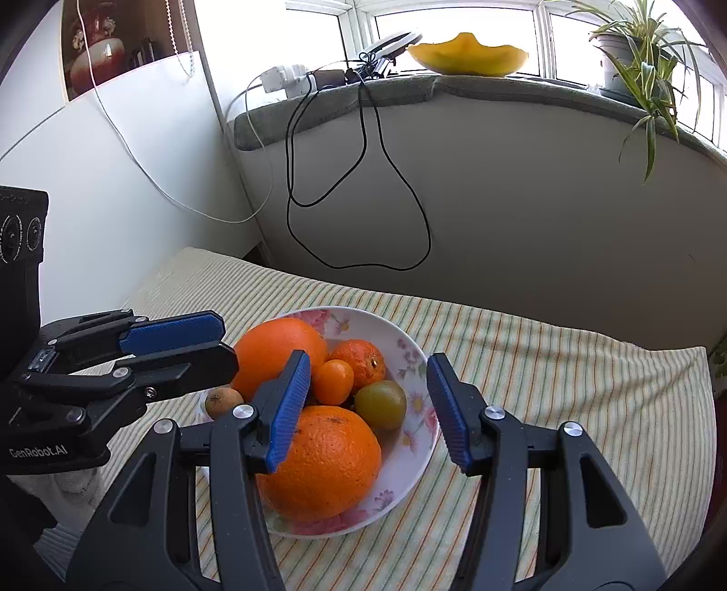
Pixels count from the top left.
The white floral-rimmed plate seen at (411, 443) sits six inches from the camera.
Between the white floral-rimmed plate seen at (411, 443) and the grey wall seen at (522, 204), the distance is fourteen inches.
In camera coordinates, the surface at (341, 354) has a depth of seven inches.
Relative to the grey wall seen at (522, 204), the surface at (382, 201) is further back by four inches.
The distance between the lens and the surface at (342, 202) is nineteen inches.
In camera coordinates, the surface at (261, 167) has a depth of twenty inches.
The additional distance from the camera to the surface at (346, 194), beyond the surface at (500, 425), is sixteen inches.
